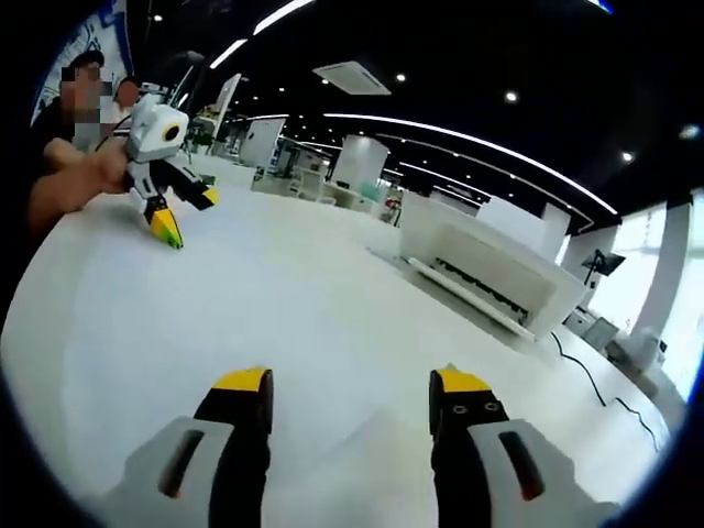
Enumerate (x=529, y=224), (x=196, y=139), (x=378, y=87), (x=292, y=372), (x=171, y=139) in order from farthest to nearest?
(x=378, y=87) → (x=196, y=139) → (x=529, y=224) → (x=171, y=139) → (x=292, y=372)

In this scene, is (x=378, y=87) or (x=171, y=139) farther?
(x=378, y=87)

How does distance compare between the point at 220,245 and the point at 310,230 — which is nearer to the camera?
the point at 220,245

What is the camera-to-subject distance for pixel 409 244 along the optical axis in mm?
493

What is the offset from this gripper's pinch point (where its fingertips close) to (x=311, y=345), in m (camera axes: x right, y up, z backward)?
(-0.040, -0.003, -0.035)

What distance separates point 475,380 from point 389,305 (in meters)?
0.19

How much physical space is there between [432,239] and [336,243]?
19.3cm

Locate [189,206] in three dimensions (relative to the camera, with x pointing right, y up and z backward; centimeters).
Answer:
(-29.7, 11.2, -34.0)

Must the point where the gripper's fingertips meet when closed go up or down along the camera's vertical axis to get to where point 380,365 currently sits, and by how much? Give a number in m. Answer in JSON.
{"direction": "down", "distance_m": 0.021}

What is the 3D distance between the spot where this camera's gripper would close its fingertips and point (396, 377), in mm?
49

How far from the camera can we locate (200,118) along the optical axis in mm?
2230

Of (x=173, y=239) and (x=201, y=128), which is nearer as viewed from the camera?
(x=173, y=239)

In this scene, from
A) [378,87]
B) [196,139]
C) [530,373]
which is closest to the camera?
[530,373]

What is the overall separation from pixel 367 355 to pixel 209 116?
3.68 metres

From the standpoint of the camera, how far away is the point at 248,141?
8.235 feet

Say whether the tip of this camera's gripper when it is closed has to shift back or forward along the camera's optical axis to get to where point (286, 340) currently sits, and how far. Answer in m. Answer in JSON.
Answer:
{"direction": "forward", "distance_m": 0.029}

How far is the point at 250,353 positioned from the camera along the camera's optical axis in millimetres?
131

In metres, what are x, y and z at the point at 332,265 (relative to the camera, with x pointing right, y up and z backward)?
(-0.026, 0.002, -0.329)

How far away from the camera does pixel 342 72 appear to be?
94.97 inches

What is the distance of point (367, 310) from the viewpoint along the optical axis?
0.802 feet

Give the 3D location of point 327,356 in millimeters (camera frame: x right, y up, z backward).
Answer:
(-17, -64, -157)

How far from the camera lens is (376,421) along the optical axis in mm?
116

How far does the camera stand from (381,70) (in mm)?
2360

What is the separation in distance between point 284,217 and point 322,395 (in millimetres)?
442

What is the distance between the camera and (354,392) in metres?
0.13

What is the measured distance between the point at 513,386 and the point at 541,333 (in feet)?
0.78

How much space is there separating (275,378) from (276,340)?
0.116 feet
